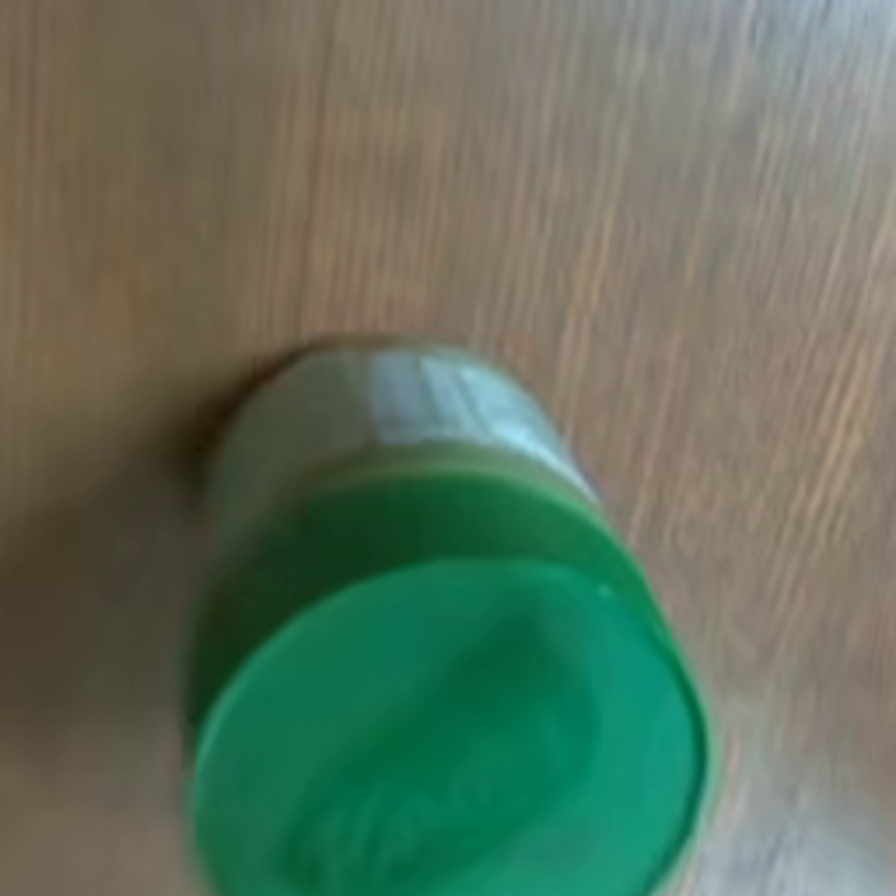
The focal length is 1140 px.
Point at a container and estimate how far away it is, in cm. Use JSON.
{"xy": [446, 726], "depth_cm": 13.7}
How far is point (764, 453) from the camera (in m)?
0.23
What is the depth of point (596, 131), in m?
0.20
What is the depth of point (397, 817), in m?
0.14
